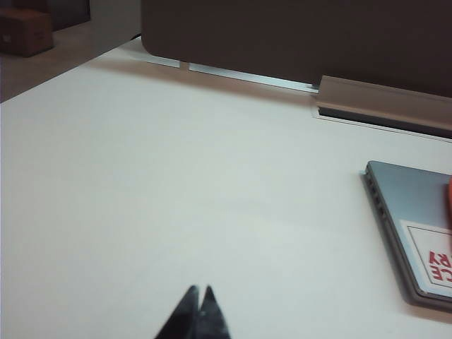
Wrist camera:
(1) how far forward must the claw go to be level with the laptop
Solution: 272 millimetres
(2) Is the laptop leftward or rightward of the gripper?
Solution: Right
